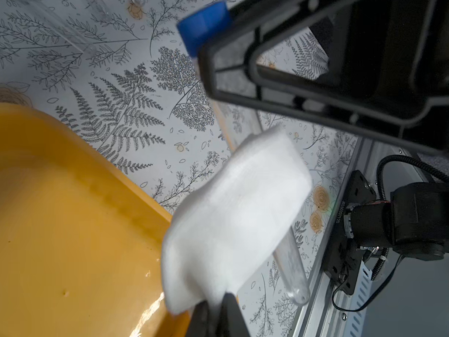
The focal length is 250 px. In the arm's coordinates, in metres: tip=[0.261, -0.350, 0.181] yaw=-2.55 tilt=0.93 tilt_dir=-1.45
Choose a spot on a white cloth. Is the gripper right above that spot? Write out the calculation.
White cloth: at (232, 220)
Going straight down, the gripper lands at: (121, 275)
Offset right in the picture ≈ 0.000 m
Offset up in the picture ≈ 0.027 m
Picture right, in the arm's axes = (cos(yaw), sin(yaw)) = (cos(-2.55), sin(-2.55)) = (-0.830, -0.558)
Picture up, in the arm's axes = (-sin(yaw), cos(yaw)) = (0.558, -0.830)
Move = offset right × picture right + offset up × picture up = 0.000 × (-0.830, -0.558) + 0.027 × (0.558, -0.830) = (0.015, -0.022) m
Target = tip + move = (0.261, -0.350) + (0.015, -0.022) = (0.276, -0.372) m
Distance to move = √(0.015² + (-0.022)²) = 0.027 m
Lined up (within 0.02 m)? 0.027 ≥ 0.02, so no
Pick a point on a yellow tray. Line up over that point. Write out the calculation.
Yellow tray: at (0, 220)
Going straight down, the gripper lands at: (121, 275)
Offset right in the picture ≈ -0.093 m
Offset up in the picture ≈ 0.039 m
Picture right, in the arm's axes = (cos(yaw), sin(yaw)) = (cos(-2.55), sin(-2.55)) = (-0.830, -0.558)
Picture up, in the arm's axes = (-sin(yaw), cos(yaw)) = (0.558, -0.830)
Move = offset right × picture right + offset up × picture up = -0.093 × (-0.830, -0.558) + 0.039 × (0.558, -0.830) = (0.099, 0.020) m
Target = tip + move = (0.261, -0.350) + (0.099, 0.020) = (0.360, -0.330) m
Distance to move = √(0.099² + 0.020²) = 0.101 m
Lined up to begin with (within 0.02 m)? 0.101 ≥ 0.02, so no
